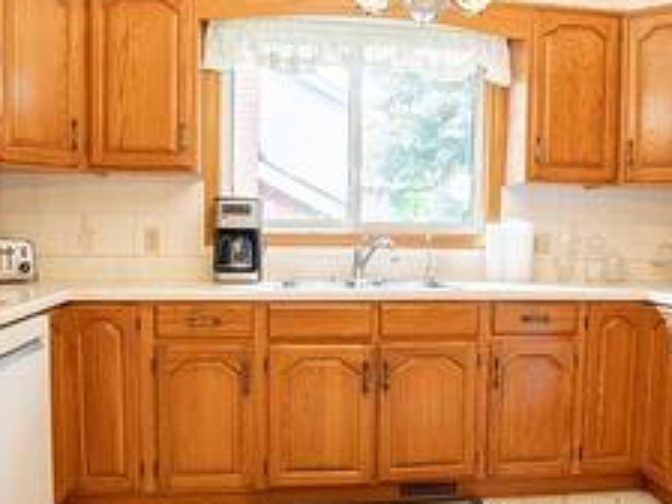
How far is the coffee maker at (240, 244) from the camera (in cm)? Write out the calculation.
Edges: (237, 196), (237, 281)
Real size ≈ 37.0 cm
Apparent size = 281 − 196 = 85 px
Focal length ≈ 670 px
Depth = focal length × real size ÷ apparent size = 670 × 37.0 ÷ 85 = 291.6 cm
